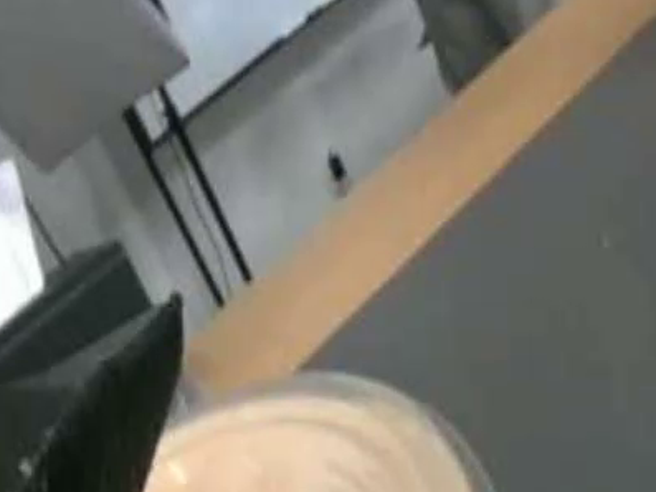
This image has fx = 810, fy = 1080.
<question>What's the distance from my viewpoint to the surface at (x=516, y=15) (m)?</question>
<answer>1.194 m.</answer>
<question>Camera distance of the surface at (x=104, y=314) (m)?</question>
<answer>0.521 m.</answer>
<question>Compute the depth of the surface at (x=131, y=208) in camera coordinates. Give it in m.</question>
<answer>2.925 m.</answer>
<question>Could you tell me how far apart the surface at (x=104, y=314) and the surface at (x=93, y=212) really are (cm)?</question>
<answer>243.5 cm.</answer>
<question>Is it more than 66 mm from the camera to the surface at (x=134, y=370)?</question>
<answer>Yes.</answer>
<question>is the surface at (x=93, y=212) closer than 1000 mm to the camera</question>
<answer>No.</answer>
